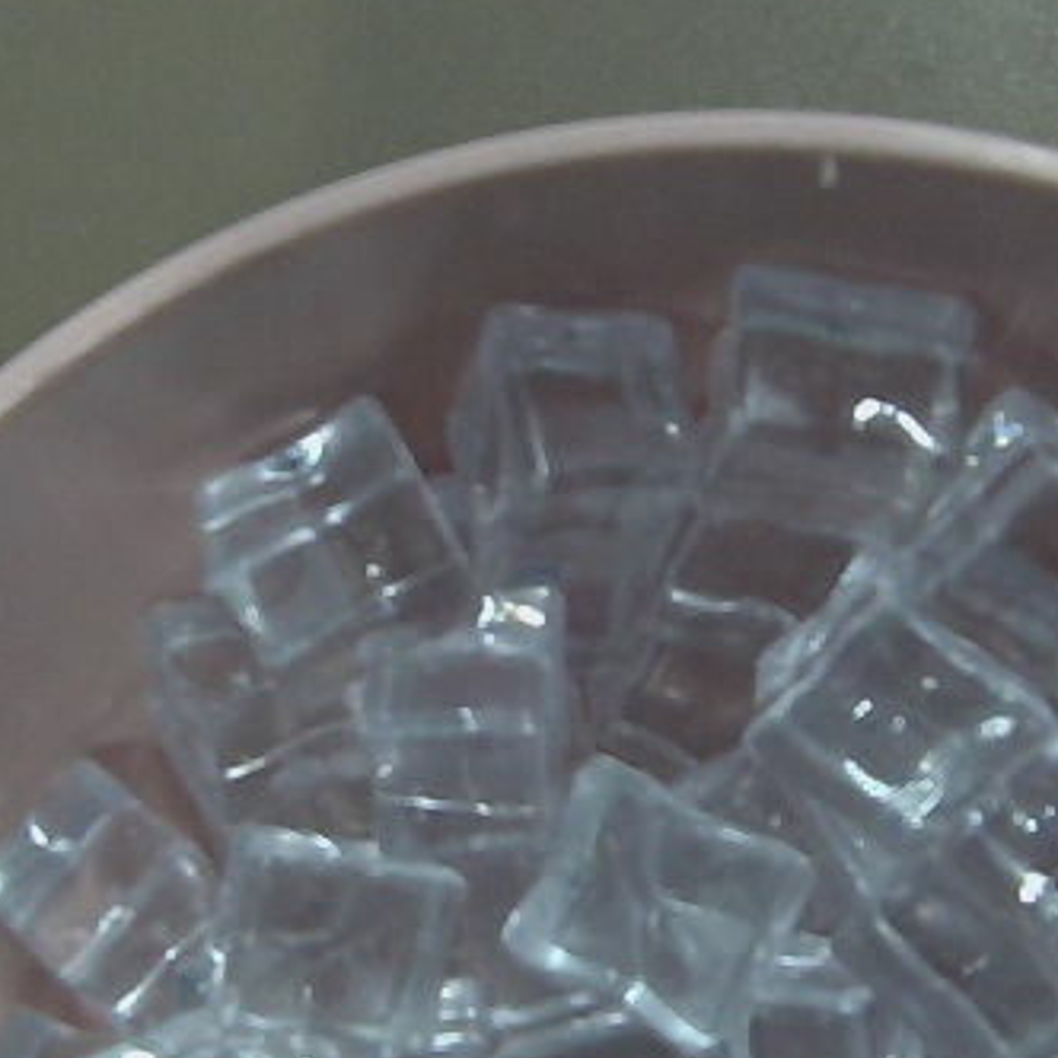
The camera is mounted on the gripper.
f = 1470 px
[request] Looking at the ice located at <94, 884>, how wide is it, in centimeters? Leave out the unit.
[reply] 2.4
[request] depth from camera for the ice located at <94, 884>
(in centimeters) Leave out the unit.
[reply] 16.3
